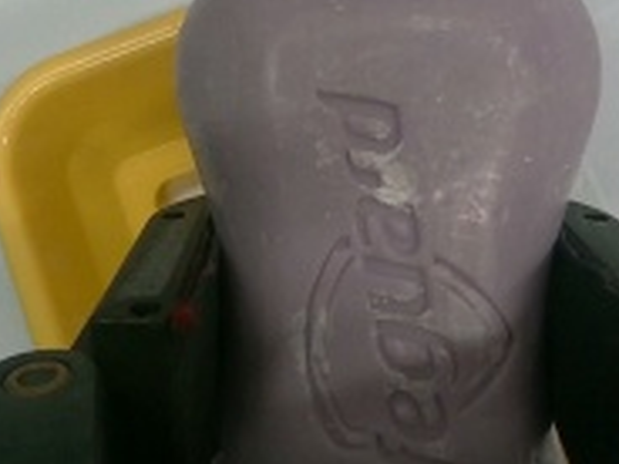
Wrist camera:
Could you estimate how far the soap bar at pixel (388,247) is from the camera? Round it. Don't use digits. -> seven centimetres
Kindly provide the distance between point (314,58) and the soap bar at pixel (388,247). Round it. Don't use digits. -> two centimetres
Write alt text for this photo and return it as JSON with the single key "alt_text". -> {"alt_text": "A pale purple soap bar with lettering on its face, between dark gripper jaws, with a yellow container behind it."}
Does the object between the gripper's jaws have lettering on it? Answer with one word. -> Yes
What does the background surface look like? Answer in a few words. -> A plain, pale greyish surface
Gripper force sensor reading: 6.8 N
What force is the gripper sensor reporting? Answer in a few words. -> 6.8 N
